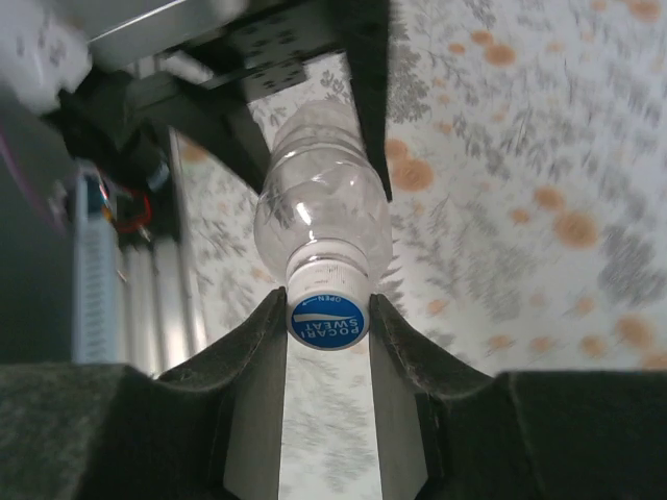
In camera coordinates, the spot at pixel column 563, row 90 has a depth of 19.2 inches.
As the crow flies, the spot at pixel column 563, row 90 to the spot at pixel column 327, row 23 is 17.3 inches.
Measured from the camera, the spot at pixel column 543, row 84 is 19.5 inches away.
